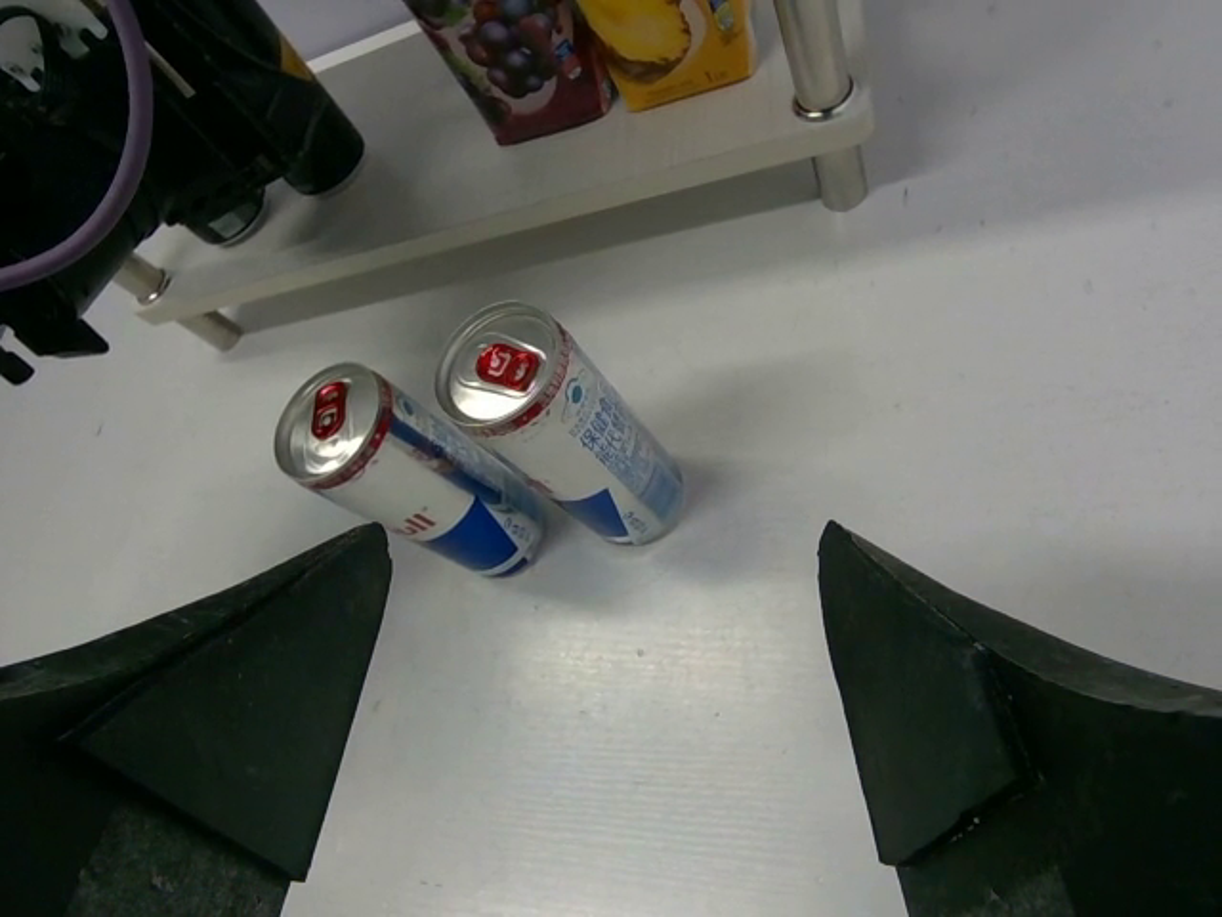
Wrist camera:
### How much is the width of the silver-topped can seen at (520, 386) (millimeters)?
46mm

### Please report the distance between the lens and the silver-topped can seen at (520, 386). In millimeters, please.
256mm

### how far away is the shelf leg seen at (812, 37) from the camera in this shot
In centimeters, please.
31.3cm

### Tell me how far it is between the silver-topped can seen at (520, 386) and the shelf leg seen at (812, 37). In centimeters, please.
19.9cm

